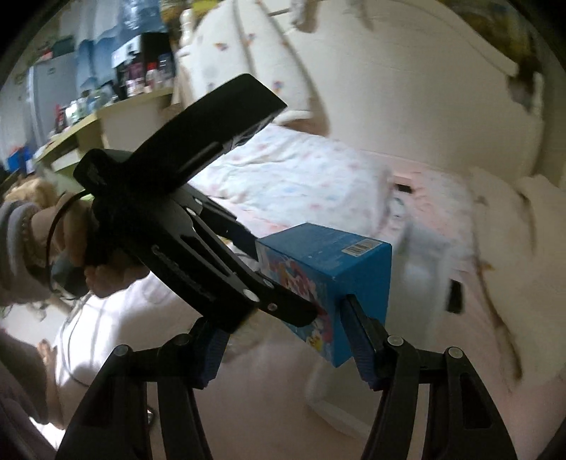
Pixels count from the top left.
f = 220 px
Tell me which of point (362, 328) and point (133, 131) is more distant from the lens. Point (133, 131).
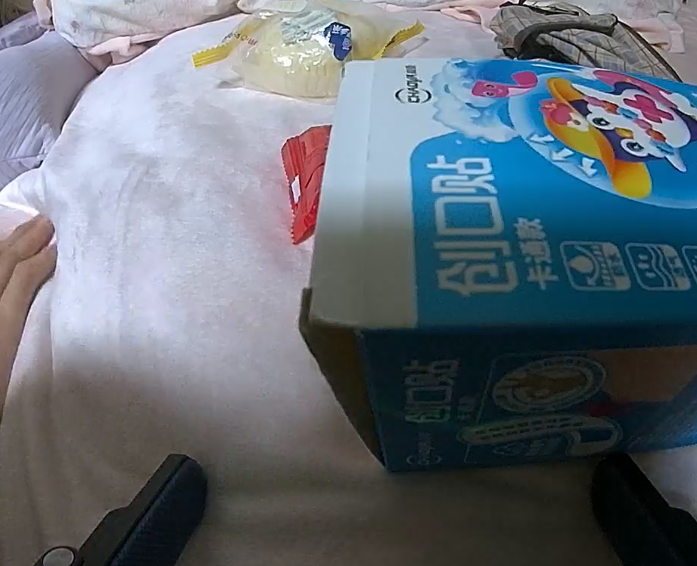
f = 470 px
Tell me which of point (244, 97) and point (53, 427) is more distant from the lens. Point (244, 97).
